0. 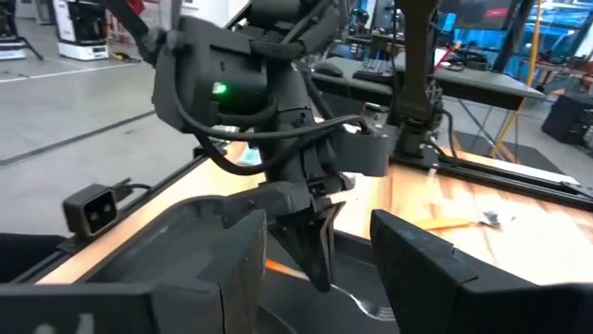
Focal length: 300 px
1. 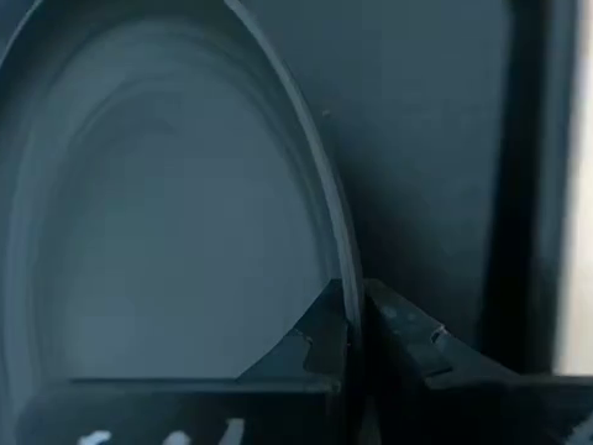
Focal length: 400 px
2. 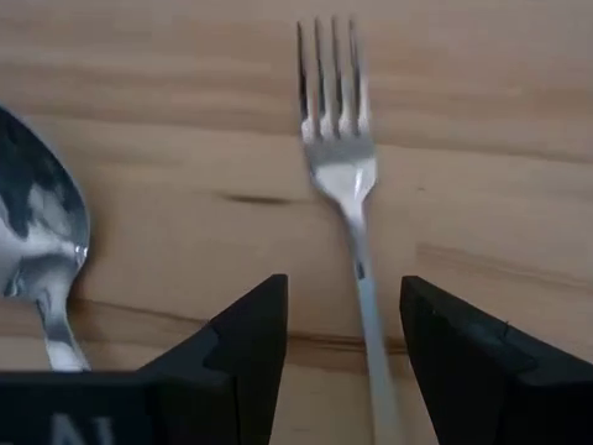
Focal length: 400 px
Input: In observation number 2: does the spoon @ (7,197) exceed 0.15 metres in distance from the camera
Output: no
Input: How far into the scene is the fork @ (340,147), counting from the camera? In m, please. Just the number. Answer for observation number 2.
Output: 0.128
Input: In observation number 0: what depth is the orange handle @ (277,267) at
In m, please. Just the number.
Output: 0.345
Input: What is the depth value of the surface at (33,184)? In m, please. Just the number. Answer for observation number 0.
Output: 1.702
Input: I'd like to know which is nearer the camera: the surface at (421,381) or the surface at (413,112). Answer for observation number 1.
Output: surface at (421,381)
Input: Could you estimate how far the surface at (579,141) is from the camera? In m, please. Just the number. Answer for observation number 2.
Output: 0.127
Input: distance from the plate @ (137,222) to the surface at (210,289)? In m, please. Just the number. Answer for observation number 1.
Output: 0.044
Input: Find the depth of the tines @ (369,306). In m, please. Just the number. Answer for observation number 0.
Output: 0.314
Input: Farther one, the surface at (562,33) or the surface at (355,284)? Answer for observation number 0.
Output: surface at (562,33)
